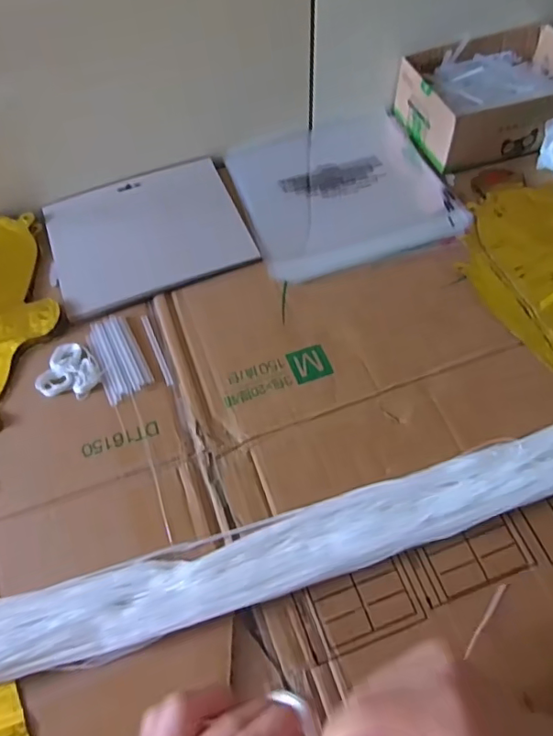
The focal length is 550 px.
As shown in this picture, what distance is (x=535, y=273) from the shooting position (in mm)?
525

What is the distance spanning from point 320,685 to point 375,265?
0.37 metres

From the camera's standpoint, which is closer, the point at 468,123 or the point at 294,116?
the point at 468,123

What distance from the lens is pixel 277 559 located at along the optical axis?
39.0 cm

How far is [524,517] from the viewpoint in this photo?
1.366ft

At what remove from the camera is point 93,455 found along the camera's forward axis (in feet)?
1.47

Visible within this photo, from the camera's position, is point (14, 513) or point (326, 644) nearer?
point (326, 644)

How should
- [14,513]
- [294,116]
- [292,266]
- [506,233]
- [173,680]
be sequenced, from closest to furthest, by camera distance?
[173,680]
[14,513]
[506,233]
[294,116]
[292,266]

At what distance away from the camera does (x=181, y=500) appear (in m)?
0.43

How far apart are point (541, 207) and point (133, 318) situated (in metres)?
0.43

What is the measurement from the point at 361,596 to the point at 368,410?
143 mm

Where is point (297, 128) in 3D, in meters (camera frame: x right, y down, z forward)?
(0.027, -0.311, 0.703)

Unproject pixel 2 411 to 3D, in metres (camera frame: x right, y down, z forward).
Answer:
(-0.235, 0.038, 0.467)

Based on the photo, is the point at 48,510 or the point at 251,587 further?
the point at 48,510

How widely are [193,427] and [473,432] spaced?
23.0 centimetres

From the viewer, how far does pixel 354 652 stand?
377 millimetres

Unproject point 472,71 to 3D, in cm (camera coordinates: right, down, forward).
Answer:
(21.4, -32.5, 59.4)

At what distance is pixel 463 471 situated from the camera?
41.4cm

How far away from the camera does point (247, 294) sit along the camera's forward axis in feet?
1.72

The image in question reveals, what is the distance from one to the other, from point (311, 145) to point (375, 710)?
642mm

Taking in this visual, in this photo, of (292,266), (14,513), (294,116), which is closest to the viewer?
(14,513)

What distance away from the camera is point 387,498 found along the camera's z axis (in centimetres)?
41.1

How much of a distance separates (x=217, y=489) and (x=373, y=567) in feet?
0.42
